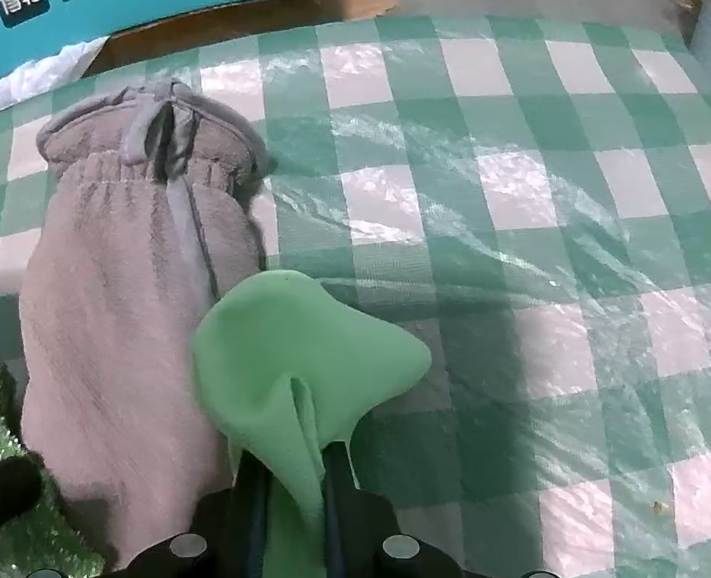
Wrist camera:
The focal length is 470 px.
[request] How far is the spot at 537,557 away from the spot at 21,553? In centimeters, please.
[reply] 17.9 cm.
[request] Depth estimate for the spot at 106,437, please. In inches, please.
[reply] 5.0 in.
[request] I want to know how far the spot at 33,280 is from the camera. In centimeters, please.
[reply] 13.6 cm.
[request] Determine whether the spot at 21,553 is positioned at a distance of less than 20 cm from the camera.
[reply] Yes.
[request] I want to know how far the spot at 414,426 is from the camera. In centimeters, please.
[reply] 16.3 cm.
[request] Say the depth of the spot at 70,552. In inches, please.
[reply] 4.4 in.
